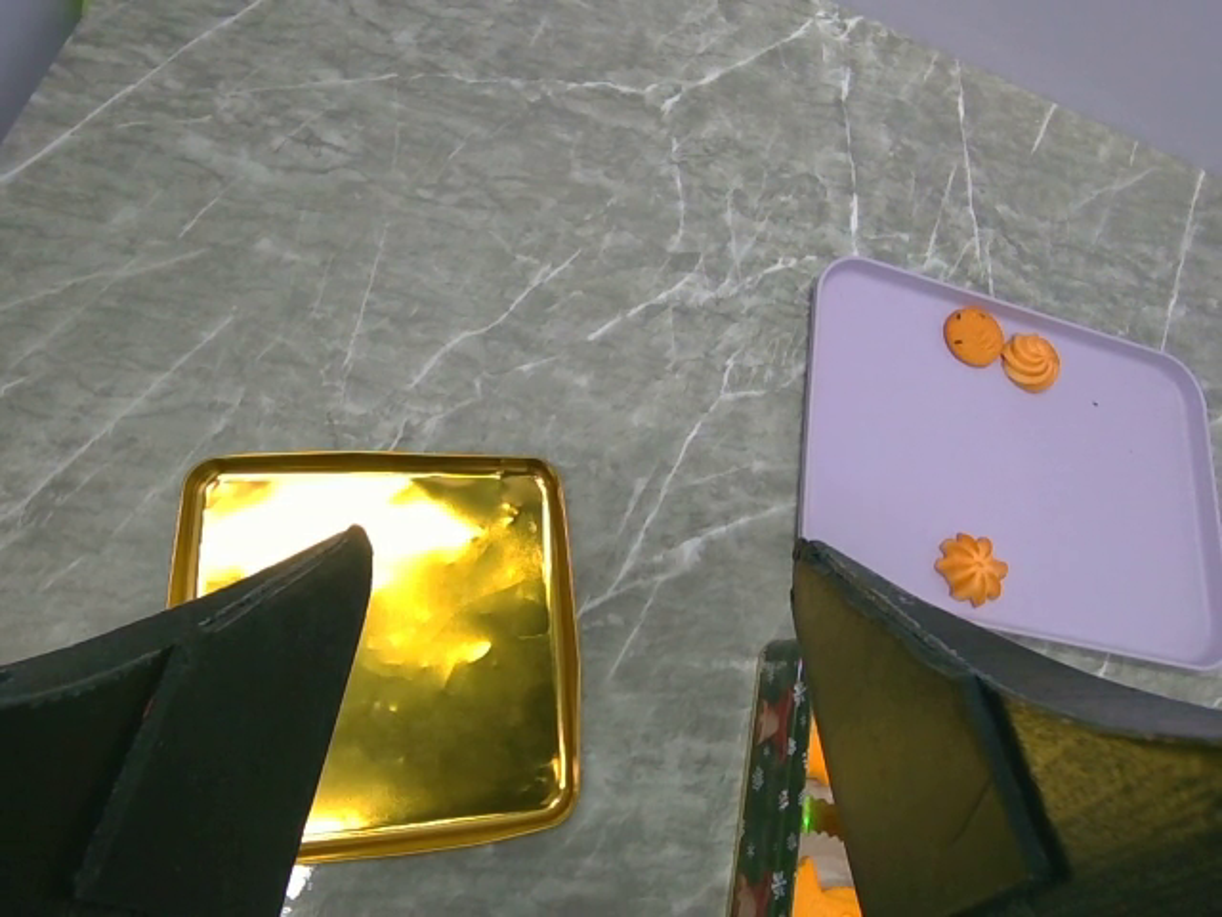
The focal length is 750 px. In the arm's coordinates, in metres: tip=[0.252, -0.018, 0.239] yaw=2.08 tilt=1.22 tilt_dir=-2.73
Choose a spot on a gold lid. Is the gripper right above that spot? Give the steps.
Gold lid: at (440, 650)
Spot straight below the gripper: (463, 646)
Offset right in the picture ≈ -0.010 m
Offset up in the picture ≈ -0.002 m
Picture right, in the arm's axes = (cos(yaw), sin(yaw)) = (cos(2.08), sin(2.08)) = (-0.487, 0.873)
Picture up, in the arm's axes = (-sin(yaw), cos(yaw)) = (-0.873, -0.487)
Move = offset right × picture right + offset up × picture up = -0.010 × (-0.487, 0.873) + (-0.002) × (-0.873, -0.487) = (0.007, -0.008) m
Target = tip + move = (0.252, -0.018) + (0.007, -0.008) = (0.259, -0.026) m
Length of the move = √(0.007² + (-0.008)²) = 0.011 m
Lined up (within 0.02 m)? 0.011 < 0.02, so yes
